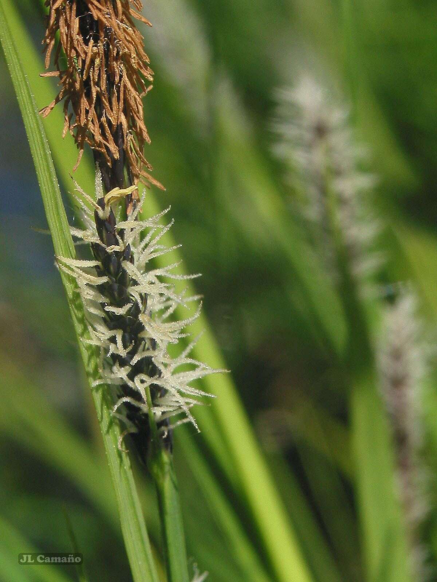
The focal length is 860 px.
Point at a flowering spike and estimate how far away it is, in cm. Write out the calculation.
Location: (134, 319)
Opposite edges: (97, 168), (169, 445)
Size in pixels = sqrt((169 - 97)**2 + (445 - 168)**2) = 286 px
Actual size ~ 2.1 cm
Depth = focal length * actual size / size in pixels = 860 * 2.1 / 286 = 6.3 cm
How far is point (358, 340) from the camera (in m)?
0.086
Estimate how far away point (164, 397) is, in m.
0.065
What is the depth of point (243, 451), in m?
0.093
